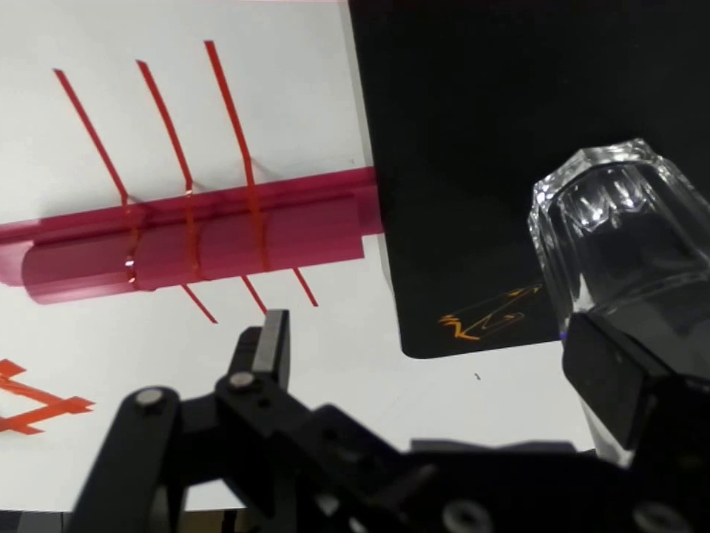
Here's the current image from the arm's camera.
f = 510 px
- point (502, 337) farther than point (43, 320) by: 6.1 cm.
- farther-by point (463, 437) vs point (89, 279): 29.1 cm.
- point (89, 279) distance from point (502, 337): 25.3 cm.
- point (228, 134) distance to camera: 19.3 cm.
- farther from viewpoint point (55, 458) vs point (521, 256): Point (55, 458).
